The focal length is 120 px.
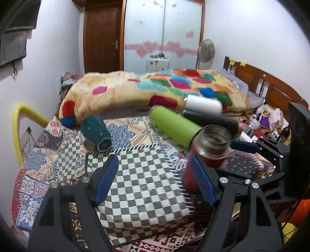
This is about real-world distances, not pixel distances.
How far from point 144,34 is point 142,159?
7.162 ft

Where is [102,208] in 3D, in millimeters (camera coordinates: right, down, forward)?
(-93, 148, 158)

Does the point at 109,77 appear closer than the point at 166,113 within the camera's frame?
No

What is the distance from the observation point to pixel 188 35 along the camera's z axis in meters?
1.76

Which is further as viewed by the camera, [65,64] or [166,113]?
[65,64]

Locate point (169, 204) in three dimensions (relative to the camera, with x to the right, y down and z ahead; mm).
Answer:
(26, 146, 183)

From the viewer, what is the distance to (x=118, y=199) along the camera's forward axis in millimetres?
185

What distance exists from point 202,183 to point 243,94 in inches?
48.42

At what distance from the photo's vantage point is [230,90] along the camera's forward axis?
92.4 centimetres

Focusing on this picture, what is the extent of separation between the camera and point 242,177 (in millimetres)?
100

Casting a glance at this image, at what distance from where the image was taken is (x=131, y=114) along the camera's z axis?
0.70 metres

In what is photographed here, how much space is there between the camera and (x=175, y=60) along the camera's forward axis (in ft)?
6.72

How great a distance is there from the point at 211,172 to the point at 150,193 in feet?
0.53

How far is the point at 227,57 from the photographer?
134.7 cm

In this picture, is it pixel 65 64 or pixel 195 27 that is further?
pixel 195 27

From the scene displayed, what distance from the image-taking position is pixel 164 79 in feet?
2.83

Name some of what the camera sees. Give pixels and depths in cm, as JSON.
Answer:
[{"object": "red cup", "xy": [205, 153], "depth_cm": 14.9}, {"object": "checkered cloth", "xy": [143, 174], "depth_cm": 24.0}]

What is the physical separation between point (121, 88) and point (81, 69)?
2.48 meters
